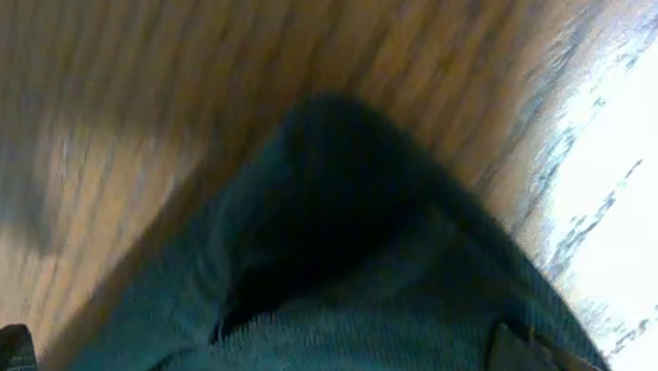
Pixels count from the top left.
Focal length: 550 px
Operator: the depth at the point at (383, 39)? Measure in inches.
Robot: 3 in.
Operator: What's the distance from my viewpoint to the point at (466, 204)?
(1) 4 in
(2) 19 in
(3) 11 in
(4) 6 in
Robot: (1) 4 in
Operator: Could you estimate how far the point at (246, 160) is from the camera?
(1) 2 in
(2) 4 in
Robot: (2) 4 in
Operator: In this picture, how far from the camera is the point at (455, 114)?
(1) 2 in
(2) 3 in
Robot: (2) 3 in
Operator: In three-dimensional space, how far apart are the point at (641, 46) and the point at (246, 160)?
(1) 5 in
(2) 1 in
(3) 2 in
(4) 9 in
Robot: (3) 2 in
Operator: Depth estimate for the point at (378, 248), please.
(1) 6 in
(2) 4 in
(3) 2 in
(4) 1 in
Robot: (2) 4 in
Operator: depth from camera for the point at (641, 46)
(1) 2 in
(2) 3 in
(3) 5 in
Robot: (2) 3 in
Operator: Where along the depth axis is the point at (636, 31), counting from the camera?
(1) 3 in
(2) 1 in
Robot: (1) 3 in
